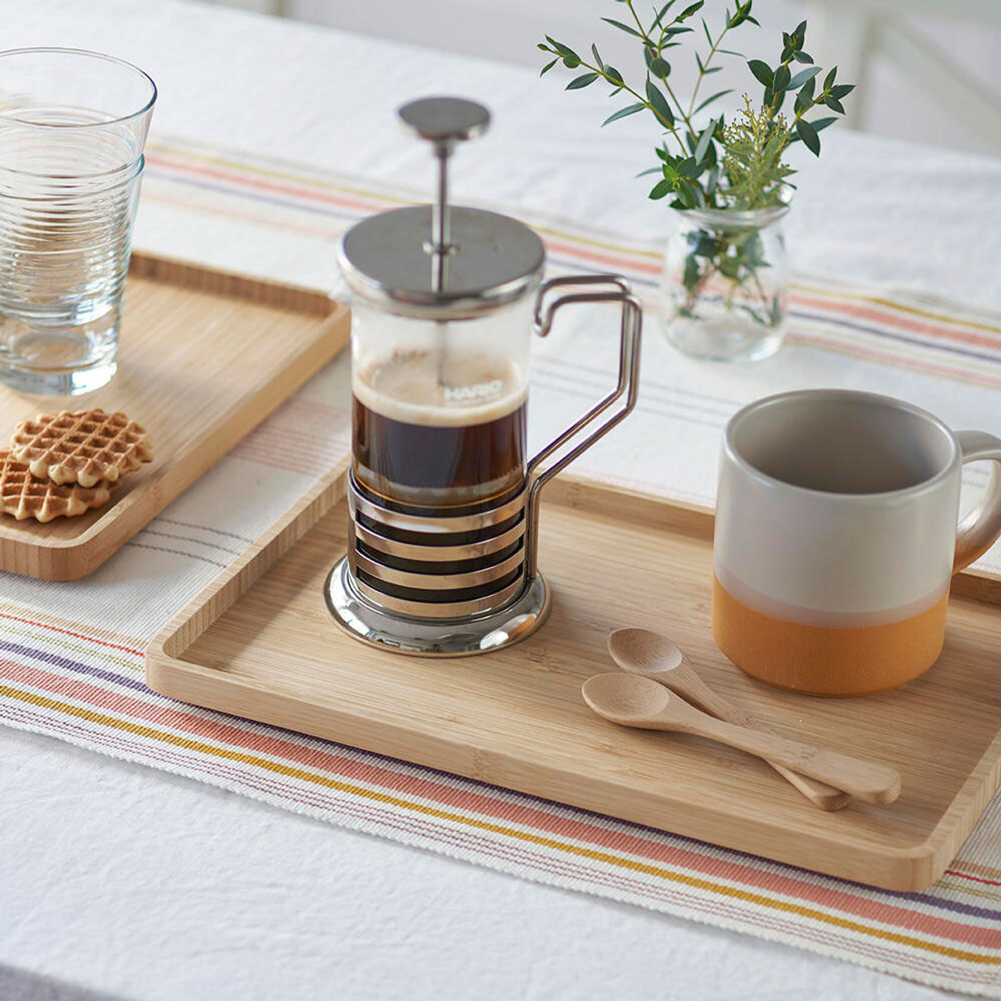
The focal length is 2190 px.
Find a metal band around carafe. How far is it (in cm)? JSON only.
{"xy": [435, 557], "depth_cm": 81.8}
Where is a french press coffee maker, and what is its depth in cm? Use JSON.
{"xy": [453, 414], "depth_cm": 78.4}
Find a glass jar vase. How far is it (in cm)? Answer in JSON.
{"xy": [726, 283], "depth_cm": 106.0}
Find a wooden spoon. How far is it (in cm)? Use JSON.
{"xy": [767, 746], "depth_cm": 76.8}
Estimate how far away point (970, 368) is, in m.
1.071
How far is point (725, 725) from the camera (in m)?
0.780
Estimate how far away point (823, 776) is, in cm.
75.5
